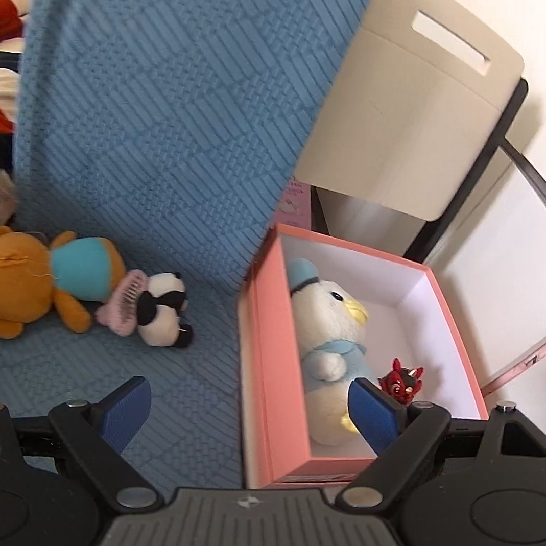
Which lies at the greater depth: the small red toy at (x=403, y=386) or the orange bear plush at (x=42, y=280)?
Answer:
The small red toy, by depth.
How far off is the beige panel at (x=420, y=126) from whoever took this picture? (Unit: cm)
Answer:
50.4 cm from the camera.
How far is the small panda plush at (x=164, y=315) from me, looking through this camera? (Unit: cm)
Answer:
Roughly 48.5 cm.
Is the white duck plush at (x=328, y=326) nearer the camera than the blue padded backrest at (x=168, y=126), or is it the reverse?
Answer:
That's the blue padded backrest.
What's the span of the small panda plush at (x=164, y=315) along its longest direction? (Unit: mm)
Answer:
I'd guess 103 mm.
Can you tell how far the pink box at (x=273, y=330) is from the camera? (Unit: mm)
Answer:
The depth is 498 mm.
